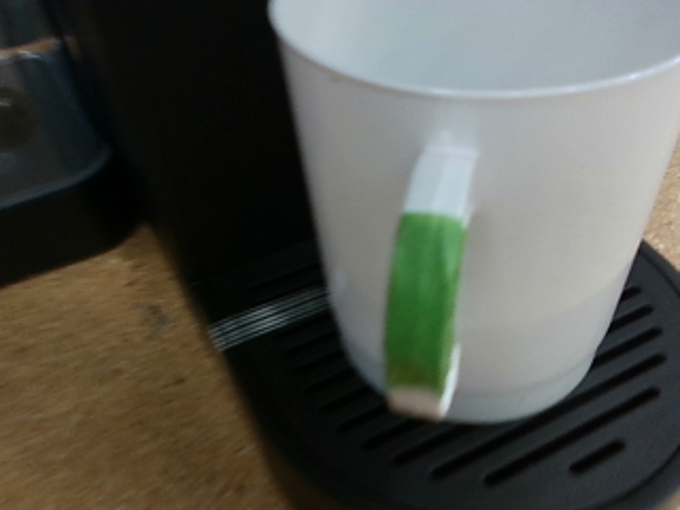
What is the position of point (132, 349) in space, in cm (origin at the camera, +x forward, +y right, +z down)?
(20.3, -6.8, 3.0)

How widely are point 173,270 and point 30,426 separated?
0.061 metres

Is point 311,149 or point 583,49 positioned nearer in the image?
point 311,149

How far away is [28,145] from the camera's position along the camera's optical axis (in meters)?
0.215

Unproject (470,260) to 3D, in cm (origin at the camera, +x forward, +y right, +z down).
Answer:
(10.9, 2.0, 0.1)

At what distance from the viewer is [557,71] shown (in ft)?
0.460

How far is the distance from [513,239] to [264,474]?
0.327 feet

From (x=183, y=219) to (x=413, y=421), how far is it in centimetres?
7.6

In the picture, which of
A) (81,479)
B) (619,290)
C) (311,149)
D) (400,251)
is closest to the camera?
(400,251)

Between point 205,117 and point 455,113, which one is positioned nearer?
point 455,113

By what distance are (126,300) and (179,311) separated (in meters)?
0.020

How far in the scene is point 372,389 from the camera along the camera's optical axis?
0.496ft

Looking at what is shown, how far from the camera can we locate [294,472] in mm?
141

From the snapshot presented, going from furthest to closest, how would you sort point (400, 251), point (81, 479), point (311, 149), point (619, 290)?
1. point (81, 479)
2. point (619, 290)
3. point (311, 149)
4. point (400, 251)

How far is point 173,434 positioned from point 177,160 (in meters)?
0.076

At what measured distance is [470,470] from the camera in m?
0.136

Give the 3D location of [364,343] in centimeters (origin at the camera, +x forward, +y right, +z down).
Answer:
(14.1, 0.3, 1.9)

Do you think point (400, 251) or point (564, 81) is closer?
point (400, 251)

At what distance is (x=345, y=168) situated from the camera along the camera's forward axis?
10.6cm

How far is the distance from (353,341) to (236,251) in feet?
0.165

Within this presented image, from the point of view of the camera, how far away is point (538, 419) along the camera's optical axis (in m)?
0.143

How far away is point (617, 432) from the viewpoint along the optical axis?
14.0 centimetres

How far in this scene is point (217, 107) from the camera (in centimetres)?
14.9
